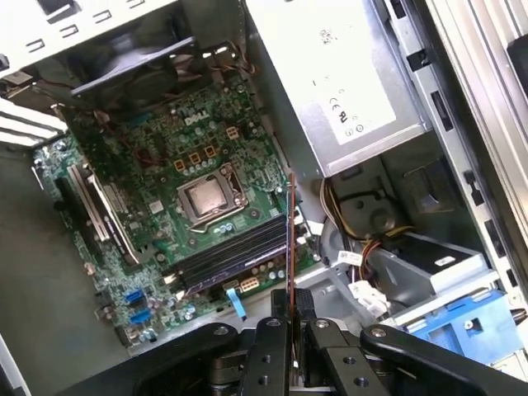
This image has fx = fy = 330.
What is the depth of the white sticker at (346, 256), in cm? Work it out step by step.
True span ≈ 2.4 cm
Opposite edges: (338, 255), (361, 260)
Span in pixels = sqrt((361 - 338)^2 + (260 - 255)^2) = 24 px
Depth = focal length * true span / span in pixels = 330 * 2.4 / 24 = 33.0 cm
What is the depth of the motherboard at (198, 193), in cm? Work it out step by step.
True span ≈ 24.3 cm
Opposite edges: (73, 237), (281, 165)
Span in pixels = sqrt((281 - 73)^2 + (237 - 165)^2) = 220 px
Depth = focal length * true span / span in pixels = 330 * 24.3 / 220 = 36.5 cm
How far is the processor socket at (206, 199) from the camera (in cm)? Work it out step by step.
True span ≈ 6.7 cm
Opposite edges: (184, 211), (239, 183)
Span in pixels = sqrt((239 - 184)^2 + (211 - 183)^2) = 62 px
Depth = focal length * true span / span in pixels = 330 * 6.7 / 62 = 35.7 cm
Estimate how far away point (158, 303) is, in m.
0.360
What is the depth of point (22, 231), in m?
0.298
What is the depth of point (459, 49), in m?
0.200
